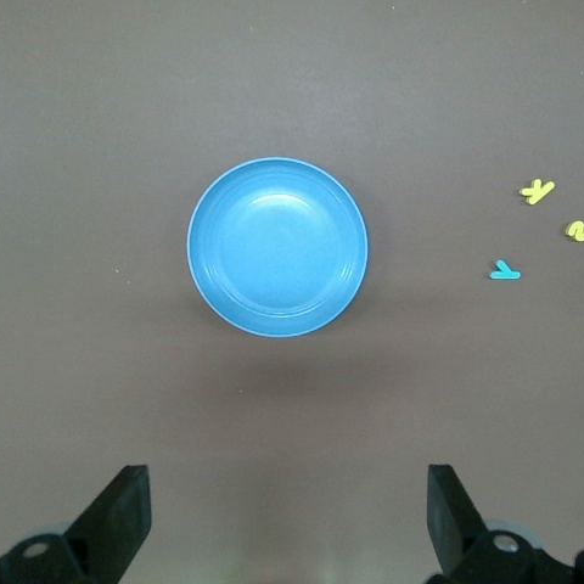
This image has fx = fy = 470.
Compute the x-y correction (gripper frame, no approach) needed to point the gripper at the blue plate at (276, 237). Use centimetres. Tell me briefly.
You'd move 3.9 cm left and 9.6 cm up.
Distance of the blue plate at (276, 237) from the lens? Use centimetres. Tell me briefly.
About 53.0 cm.
